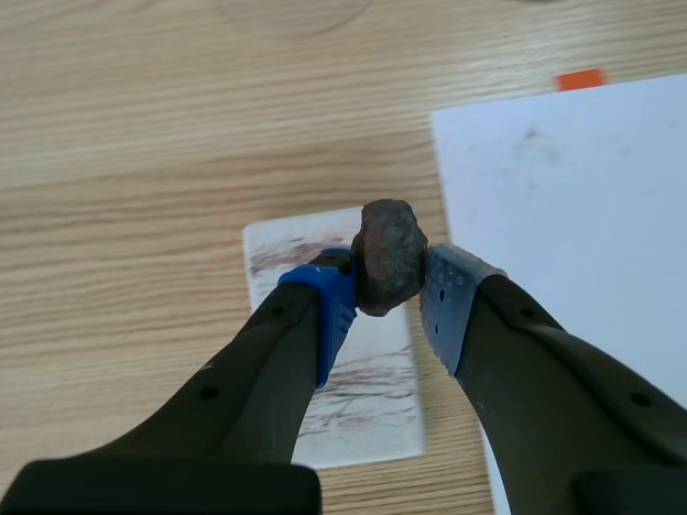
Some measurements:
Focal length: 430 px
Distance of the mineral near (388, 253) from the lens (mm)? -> That's 126 mm.
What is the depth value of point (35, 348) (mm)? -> It's 187 mm away.
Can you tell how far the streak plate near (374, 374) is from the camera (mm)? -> I'd say 164 mm.
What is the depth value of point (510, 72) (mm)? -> The depth is 188 mm.
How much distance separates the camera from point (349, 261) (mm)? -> 129 mm, roughly.
